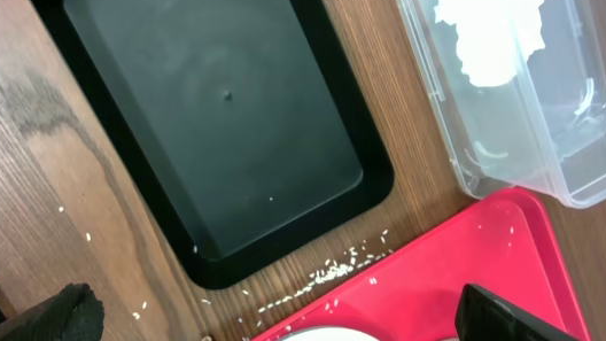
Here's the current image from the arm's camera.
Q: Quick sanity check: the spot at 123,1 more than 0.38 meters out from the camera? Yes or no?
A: No
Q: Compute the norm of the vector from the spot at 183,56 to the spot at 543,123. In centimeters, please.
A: Around 27.6 centimeters
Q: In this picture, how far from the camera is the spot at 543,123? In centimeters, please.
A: Around 27.4 centimeters
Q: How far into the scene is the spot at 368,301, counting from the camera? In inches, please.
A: Around 14.5 inches
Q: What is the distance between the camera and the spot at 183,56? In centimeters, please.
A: Around 29.7 centimeters
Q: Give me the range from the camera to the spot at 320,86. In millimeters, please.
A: Around 330 millimeters
